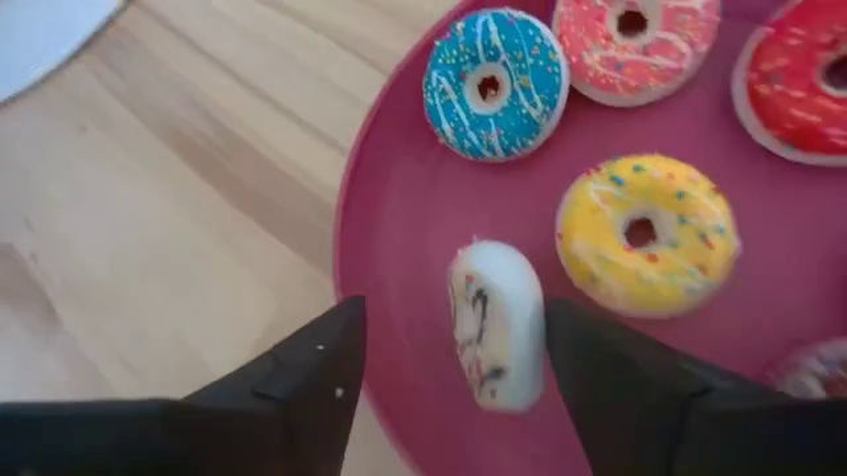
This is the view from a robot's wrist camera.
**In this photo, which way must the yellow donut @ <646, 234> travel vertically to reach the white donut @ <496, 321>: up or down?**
down

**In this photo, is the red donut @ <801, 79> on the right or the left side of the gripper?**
right

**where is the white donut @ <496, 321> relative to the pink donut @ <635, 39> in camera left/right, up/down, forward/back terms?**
4.5cm left, then 8.2cm down, then 1.4cm back

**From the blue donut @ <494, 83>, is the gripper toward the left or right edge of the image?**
left

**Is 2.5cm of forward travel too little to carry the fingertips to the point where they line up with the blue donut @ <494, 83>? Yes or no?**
yes

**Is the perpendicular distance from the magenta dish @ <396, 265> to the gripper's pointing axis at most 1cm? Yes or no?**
no

